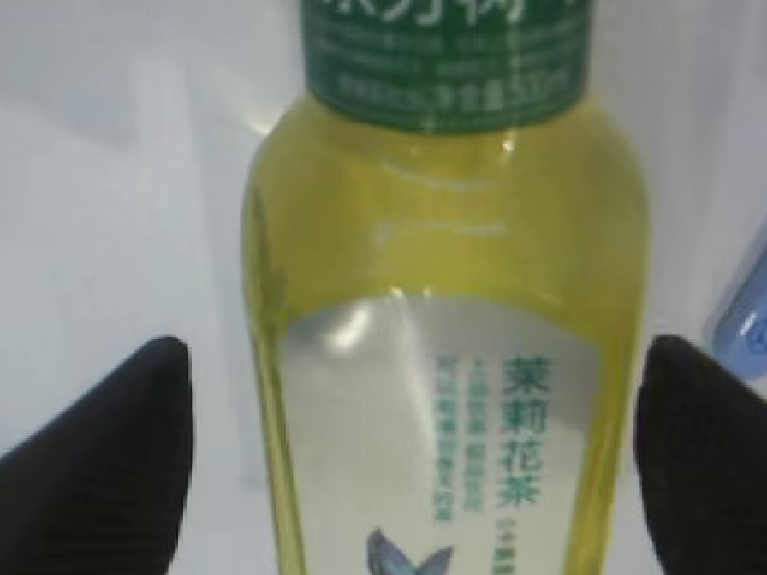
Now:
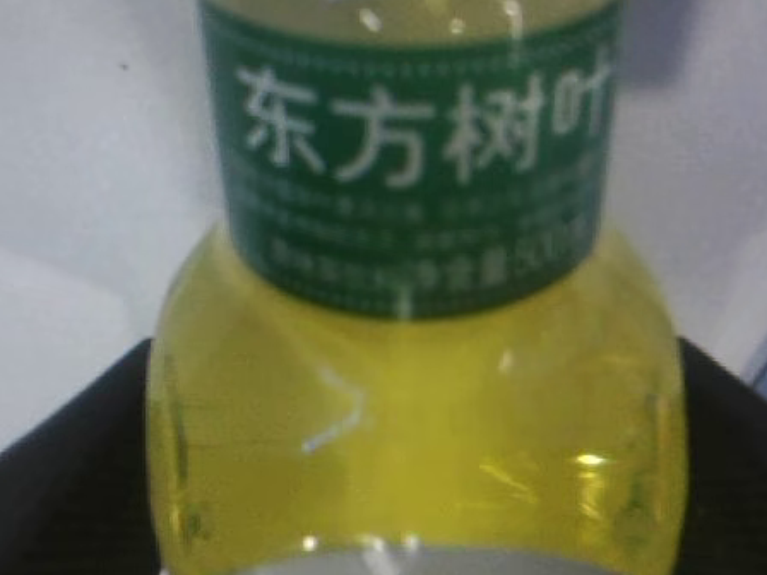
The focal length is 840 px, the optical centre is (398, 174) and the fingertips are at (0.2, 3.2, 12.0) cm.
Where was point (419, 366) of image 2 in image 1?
[438, 169]
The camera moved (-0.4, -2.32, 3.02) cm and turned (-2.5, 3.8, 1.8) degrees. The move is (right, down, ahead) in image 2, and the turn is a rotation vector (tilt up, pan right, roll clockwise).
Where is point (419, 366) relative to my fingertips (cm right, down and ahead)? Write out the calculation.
Same point in image 1: (438, 169)
Lens distortion: small
With the camera's turn undone = (438, 169) rotated by (2.5, -3.8, -1.8) degrees = (382, 132)
Parallax in y = 132 - 366 = -234 px
Pixels from centre = 132 - 174 = -42 px
Depth = (focal length × move down - pixels from centre × move ahead) / parallax = (840 × (-2.32) - (-42) × 3.02) / (-234) = (-1948.8 - (-126.84)) / (-234) = -1821.96 / (-234) = 7.8 cm
Right of the camera = (x - centre x) × depth / focal length = (419 - 398) × 7.8 / 840 = 0.2 cm
Down from the camera = (y - centre y) × depth / focal length = (366 - 174) × 7.8 / 840 = 1.8 cm
From the fingertips = (right, down, depth) - fingertips = (0.2, 1.8, 7.8) - (0.2, 3.2, 12.0) = (0.0, -1.4, -4.2) cm
Would closing now pinch that exact spot? no
